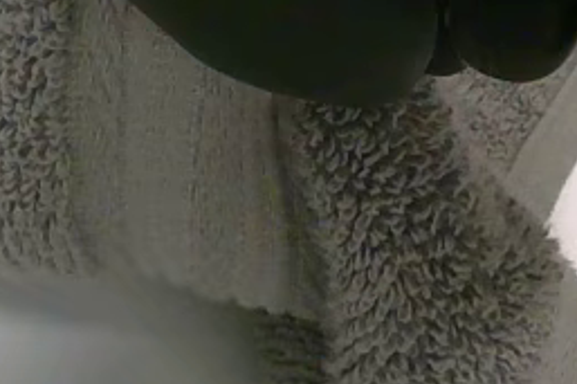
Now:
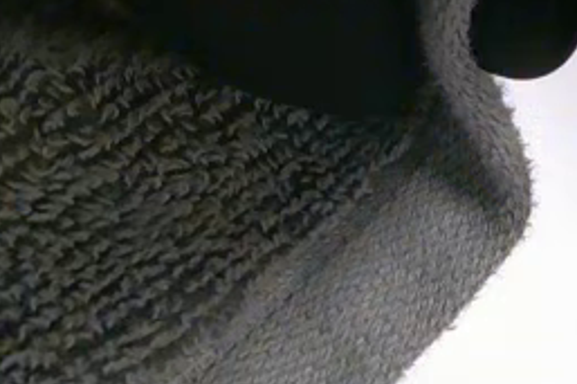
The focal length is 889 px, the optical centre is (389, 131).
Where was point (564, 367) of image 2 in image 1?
out of view
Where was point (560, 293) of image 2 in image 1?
out of view
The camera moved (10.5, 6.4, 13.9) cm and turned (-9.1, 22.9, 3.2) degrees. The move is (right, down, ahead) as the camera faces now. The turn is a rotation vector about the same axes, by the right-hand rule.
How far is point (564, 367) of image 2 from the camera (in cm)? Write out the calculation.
Match in image 1: out of view, so can't triangulate
Depth ~ 25.5 cm
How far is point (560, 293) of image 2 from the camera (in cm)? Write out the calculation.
Match in image 1: out of view, so can't triangulate
Depth ~ 28.2 cm
